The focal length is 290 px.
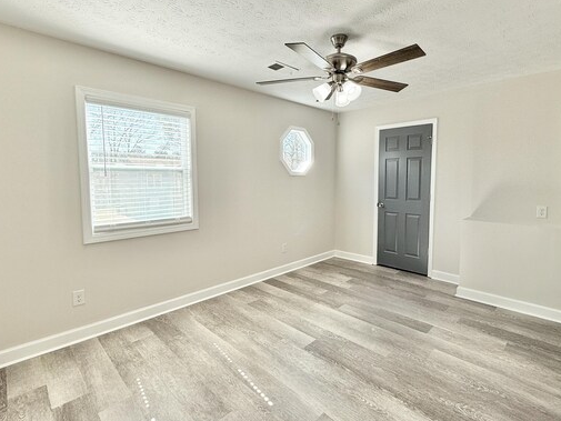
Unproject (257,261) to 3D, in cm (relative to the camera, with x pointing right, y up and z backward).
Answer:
(-28, -66, -393)

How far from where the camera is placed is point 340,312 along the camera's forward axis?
116 inches

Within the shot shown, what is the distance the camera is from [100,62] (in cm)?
257

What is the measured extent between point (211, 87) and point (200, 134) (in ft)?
1.84

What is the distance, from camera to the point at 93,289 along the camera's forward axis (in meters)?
2.71

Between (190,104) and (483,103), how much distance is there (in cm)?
329

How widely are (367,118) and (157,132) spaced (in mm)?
2967

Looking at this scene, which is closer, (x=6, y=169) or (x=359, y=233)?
(x=6, y=169)

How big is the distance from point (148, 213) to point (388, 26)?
262 cm

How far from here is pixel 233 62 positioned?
2.74m

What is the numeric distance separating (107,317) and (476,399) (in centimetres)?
292

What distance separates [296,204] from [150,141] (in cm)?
213

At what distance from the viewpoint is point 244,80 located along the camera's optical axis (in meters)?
3.23

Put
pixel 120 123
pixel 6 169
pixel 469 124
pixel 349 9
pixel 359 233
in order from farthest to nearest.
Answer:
pixel 359 233 > pixel 469 124 > pixel 120 123 > pixel 6 169 > pixel 349 9

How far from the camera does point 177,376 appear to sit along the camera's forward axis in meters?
2.14

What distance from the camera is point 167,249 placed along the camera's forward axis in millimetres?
3110

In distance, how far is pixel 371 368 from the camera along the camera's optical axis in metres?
2.10

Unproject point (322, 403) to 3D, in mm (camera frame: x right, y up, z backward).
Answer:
(265, -1159, -1802)

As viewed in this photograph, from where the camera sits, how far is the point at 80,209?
8.44 ft

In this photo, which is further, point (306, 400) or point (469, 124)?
point (469, 124)

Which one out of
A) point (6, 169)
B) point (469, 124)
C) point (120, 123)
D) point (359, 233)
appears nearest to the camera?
point (6, 169)

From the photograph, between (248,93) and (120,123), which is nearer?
(120,123)

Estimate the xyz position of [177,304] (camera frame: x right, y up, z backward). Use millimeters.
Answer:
(-1054, -974, -3211)
